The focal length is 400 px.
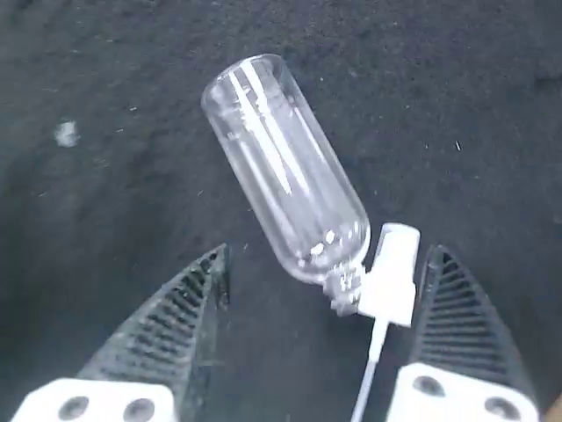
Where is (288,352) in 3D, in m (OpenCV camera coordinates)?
(0.005, 0.066, 0.183)

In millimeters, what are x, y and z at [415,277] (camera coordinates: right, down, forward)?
(66, 33, 189)

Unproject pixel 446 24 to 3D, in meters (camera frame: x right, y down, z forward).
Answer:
(0.089, -0.095, 0.209)

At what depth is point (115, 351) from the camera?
0.288 ft

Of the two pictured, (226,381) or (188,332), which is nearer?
(188,332)

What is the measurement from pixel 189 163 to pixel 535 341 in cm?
18.3

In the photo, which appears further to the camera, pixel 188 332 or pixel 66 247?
pixel 66 247

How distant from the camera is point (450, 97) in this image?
0.203 m

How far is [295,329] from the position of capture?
184 mm

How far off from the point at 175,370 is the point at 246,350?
104 millimetres

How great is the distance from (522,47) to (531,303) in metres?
0.131

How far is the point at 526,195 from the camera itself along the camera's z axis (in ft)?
0.646

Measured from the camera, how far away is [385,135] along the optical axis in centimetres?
19.9

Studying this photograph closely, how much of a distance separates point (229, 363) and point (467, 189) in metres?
0.141

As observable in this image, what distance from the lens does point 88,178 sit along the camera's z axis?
192mm

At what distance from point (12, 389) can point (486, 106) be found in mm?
263

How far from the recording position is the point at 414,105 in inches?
7.94

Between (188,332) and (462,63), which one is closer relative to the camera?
(188,332)

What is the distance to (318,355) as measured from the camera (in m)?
0.183

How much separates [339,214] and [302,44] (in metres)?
0.094

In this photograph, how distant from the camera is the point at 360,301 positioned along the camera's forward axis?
176 mm
